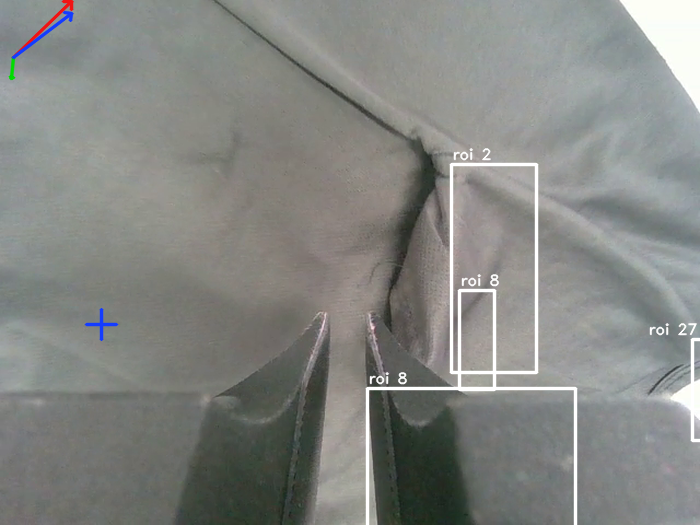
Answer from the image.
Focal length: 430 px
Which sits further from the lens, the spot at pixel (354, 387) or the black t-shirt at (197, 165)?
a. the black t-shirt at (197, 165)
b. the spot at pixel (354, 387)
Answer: b.
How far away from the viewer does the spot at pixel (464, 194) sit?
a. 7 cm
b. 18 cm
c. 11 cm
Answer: b.
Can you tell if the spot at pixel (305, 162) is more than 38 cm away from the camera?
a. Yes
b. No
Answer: b.
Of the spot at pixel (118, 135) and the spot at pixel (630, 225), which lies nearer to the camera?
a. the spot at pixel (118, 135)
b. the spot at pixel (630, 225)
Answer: a.
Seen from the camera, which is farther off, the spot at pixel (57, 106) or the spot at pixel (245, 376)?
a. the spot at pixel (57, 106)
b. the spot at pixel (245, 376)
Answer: b.
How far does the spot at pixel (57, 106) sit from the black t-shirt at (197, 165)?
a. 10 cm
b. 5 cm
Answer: b.
